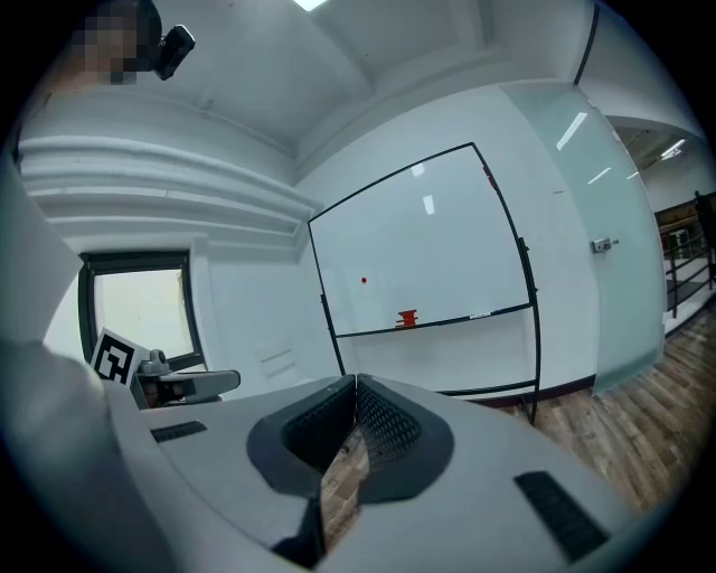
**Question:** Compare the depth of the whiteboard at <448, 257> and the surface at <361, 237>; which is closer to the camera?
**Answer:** whiteboard at <448, 257>

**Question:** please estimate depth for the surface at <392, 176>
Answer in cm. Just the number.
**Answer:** 90.2

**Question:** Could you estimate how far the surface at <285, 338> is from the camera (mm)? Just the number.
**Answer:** 1493

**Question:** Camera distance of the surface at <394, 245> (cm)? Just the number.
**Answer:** 93.9

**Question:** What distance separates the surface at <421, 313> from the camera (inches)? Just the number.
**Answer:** 35.2

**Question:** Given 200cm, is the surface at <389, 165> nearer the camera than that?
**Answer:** Yes.

